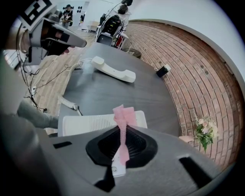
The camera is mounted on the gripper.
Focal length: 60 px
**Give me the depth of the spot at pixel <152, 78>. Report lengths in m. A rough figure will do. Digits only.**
0.46

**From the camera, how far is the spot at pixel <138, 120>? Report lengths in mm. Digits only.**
140

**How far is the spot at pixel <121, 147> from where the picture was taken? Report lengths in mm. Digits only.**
91

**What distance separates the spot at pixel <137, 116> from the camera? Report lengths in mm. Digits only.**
144

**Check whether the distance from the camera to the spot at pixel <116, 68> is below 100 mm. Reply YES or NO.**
NO

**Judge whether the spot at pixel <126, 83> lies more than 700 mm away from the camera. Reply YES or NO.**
NO

